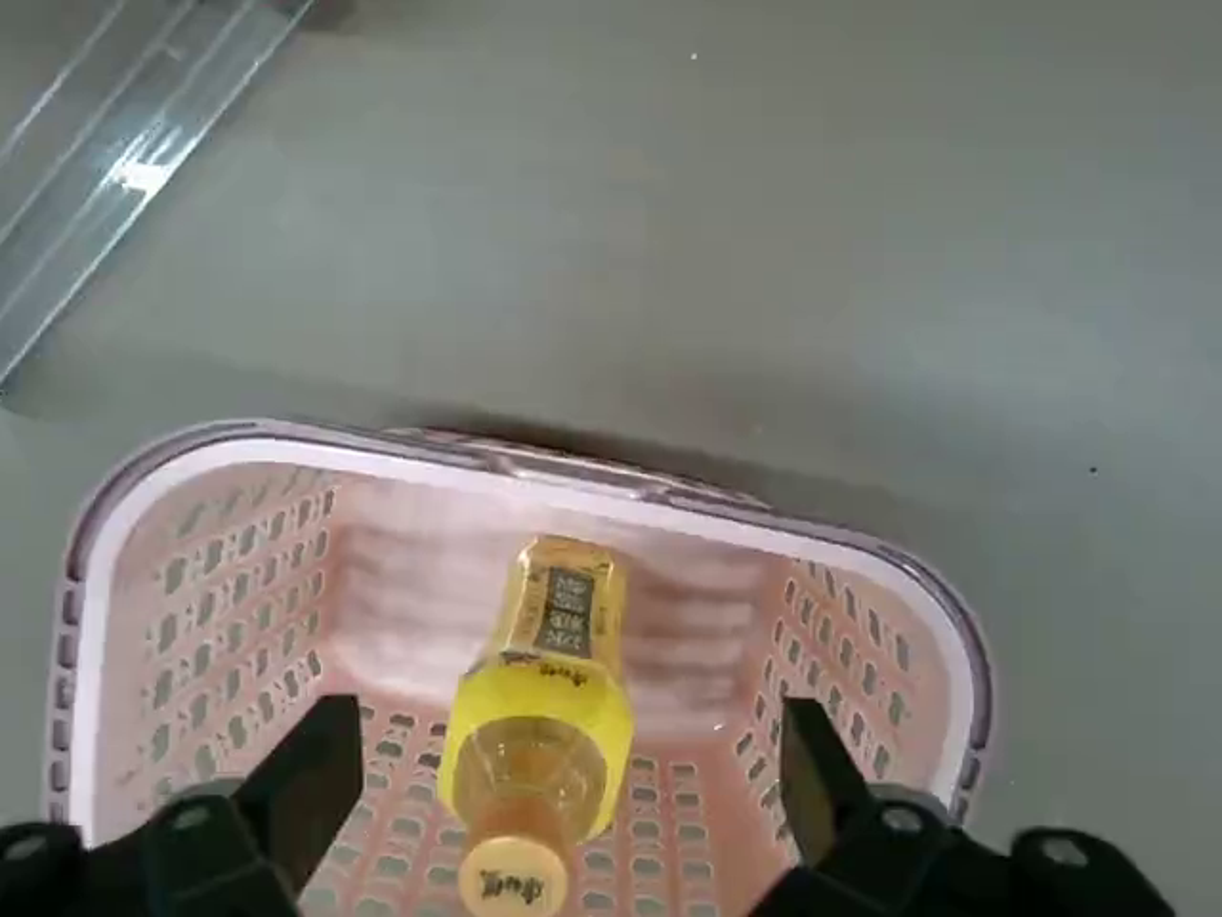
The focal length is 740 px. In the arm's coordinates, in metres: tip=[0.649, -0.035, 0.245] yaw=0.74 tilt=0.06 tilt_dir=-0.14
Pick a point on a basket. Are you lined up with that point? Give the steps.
Basket: pixel (260, 568)
Going straight down, the gripper lands at: (589, 485)
Error right in the picture ≈ -0.143 m
Error up in the picture ≈ -0.020 m
Picture right, in the arm's axes = (cos(yaw), sin(yaw)) = (cos(0.74), sin(0.74)) = (0.738, 0.674)
Picture up, in the arm's axes = (-sin(yaw), cos(yaw)) = (-0.674, 0.738)
Move = error right · picture right + error up · picture up = -0.143 · (0.738, 0.674) + (-0.020) · (-0.674, 0.738) = (-0.092, -0.111) m
Target = tip + move = (0.649, -0.035) + (-0.092, -0.111) = (0.557, -0.146) m
Distance to move = √((-0.092)² + (-0.111)²) = 0.144 m
Lined up (within 0.02 m)? 0.144 ≥ 0.02, so no
